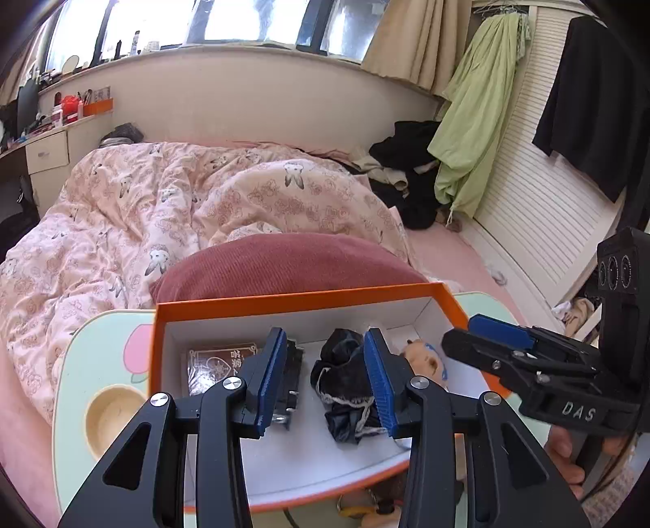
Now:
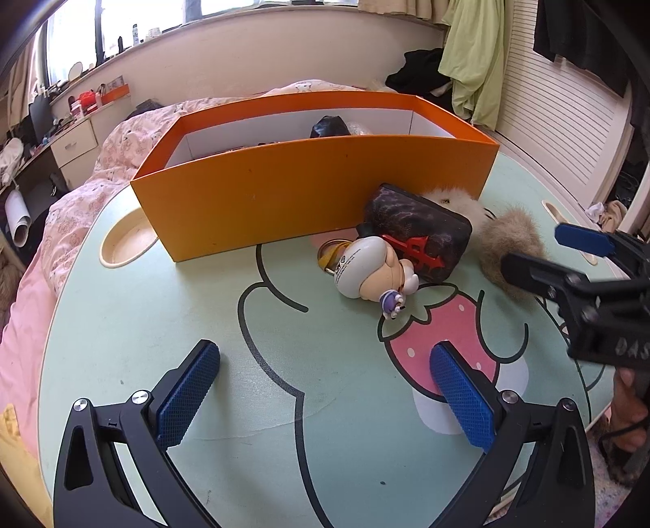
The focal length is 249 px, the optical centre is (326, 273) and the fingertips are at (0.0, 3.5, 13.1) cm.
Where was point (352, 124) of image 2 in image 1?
[366, 321]
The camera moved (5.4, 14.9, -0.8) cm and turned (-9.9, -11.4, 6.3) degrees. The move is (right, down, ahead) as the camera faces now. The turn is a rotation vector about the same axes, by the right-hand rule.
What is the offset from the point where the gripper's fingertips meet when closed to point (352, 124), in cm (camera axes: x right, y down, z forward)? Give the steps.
Match in image 1: (366, 321)
Lens distortion: too large to triangulate
Estimated depth ≈ 21.9 cm
Right of the camera ≈ 2.7 cm
Down from the camera ≈ -15.2 cm
From the fingertips = (right, down, depth) - fingertips = (2.7, -15.2, 21.9) - (0.0, 3.5, 13.1) = (2.7, -18.7, 8.8) cm
Is that point where the fingertips would close? no
